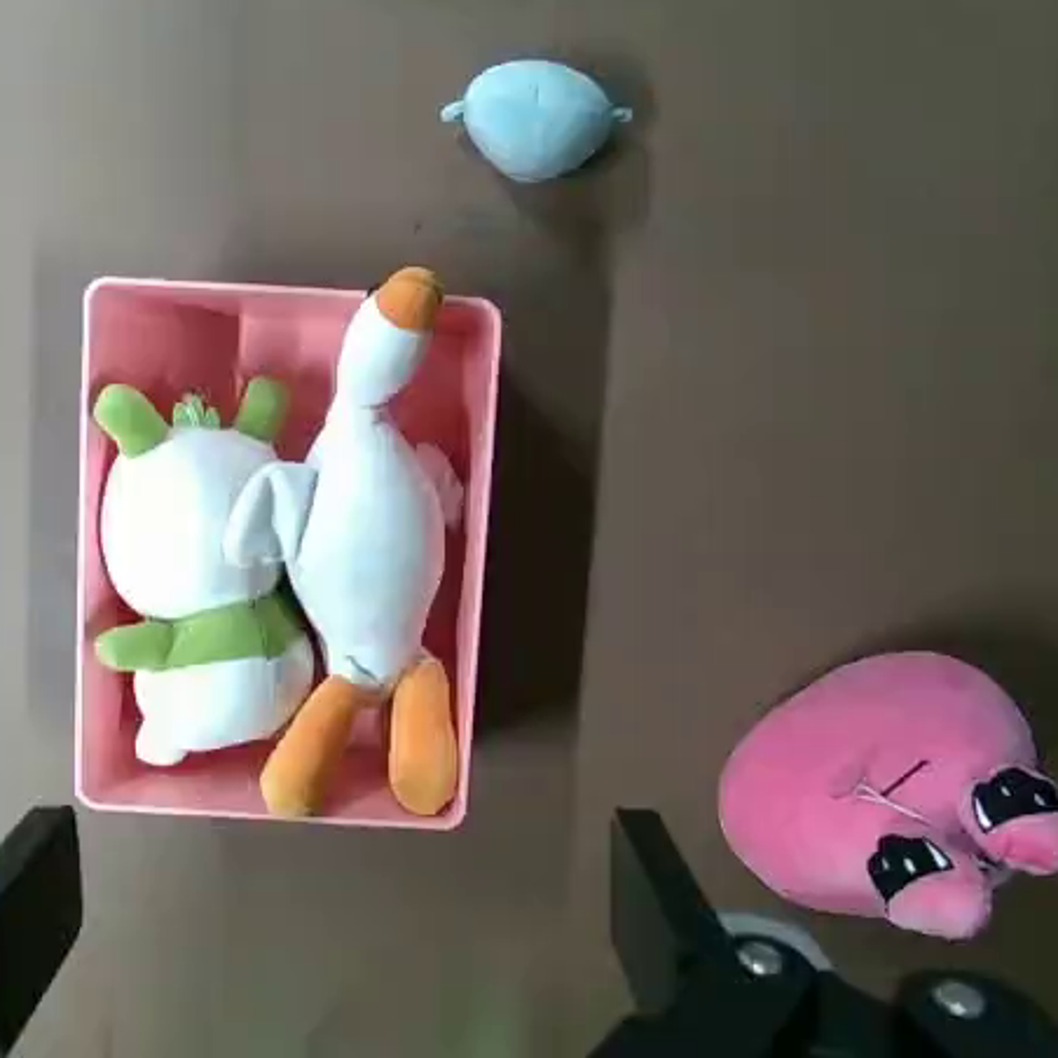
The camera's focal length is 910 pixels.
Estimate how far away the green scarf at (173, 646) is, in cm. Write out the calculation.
Physical size ≈ 12.0 cm
Edge pixels: (101, 662), (297, 619)
Size in the image = √((297 - 101)² + (662 - 619)²) = 201 px
Distance = focal length · physical size / size in the image = 910 · 12.0 / 201 = 54.3 cm
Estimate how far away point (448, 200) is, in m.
0.607
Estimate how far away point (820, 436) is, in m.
0.621
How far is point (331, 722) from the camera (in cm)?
56.0
